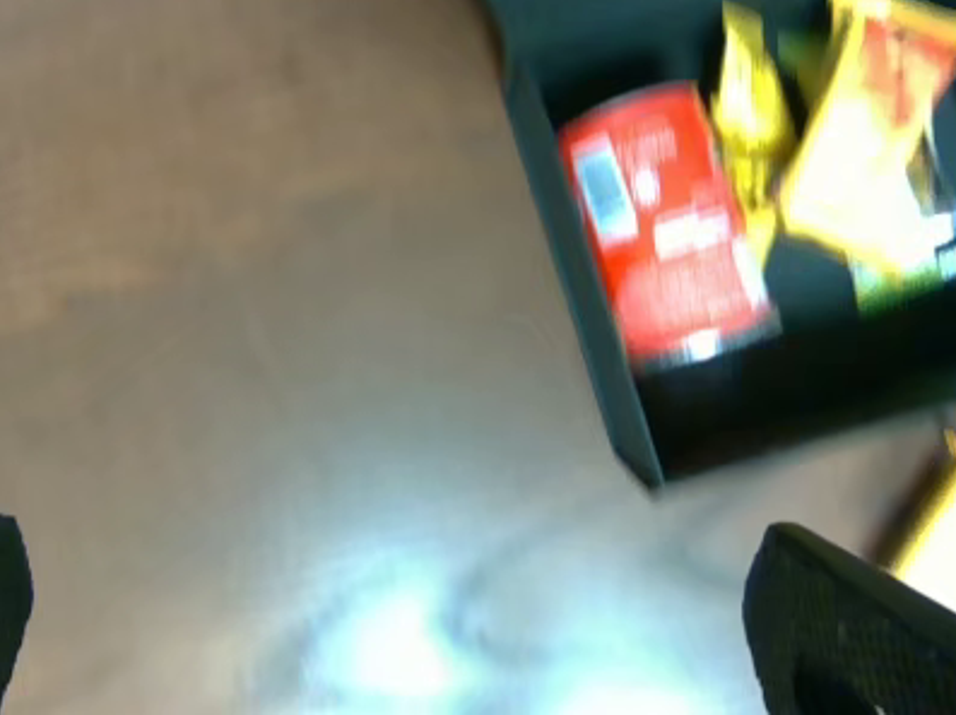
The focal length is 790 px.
(1) If the robot turns its camera a little to the right, does the yellow wrapper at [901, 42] move toward the middle of the view?
A) no
B) yes
Solution: B
(2) Ignoring the half of the frame that the yellow wrapper is missing from, which half remains to look at, right or left?
A) left
B) right
Solution: B
